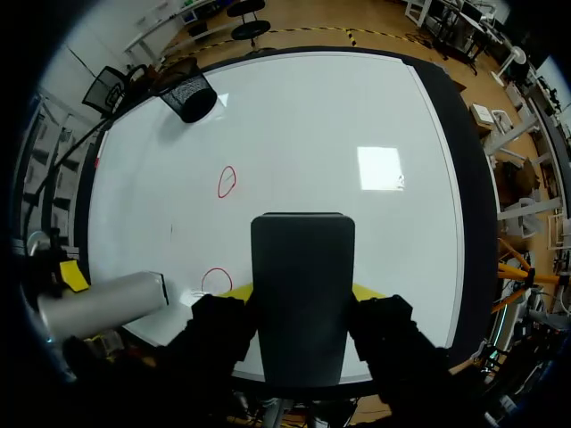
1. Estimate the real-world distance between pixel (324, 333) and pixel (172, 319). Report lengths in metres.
Roughly 0.291 meters
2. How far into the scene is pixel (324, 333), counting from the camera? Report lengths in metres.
Roughly 0.088 meters
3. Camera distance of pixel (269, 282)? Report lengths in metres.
Roughly 0.090 meters
